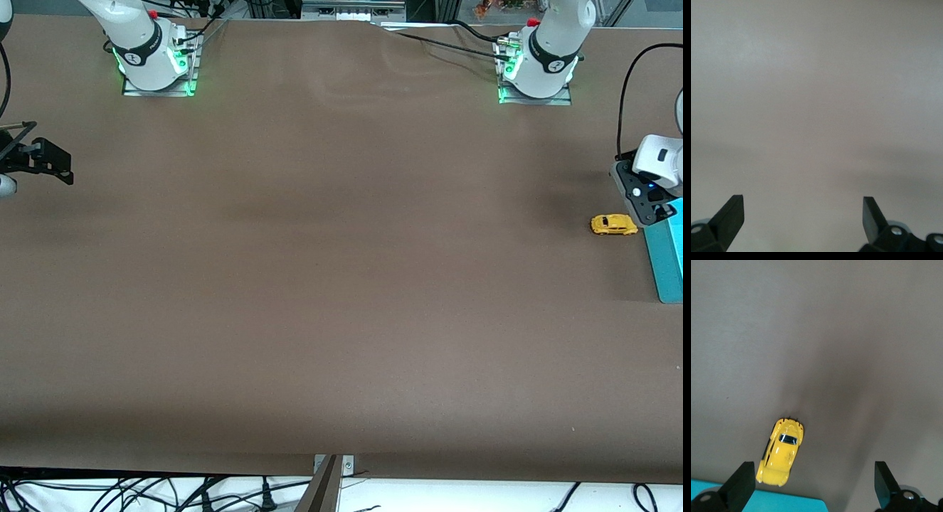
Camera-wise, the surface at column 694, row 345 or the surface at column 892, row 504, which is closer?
The surface at column 892, row 504, it seems.
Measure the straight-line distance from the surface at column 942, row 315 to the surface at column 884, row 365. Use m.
~0.130 m
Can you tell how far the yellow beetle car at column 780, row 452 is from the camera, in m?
Maybe 0.290 m.
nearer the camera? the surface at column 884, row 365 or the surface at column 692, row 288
The closer one is the surface at column 692, row 288.
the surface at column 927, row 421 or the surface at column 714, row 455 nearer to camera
That would be the surface at column 714, row 455.
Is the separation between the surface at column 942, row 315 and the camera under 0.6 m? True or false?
True.
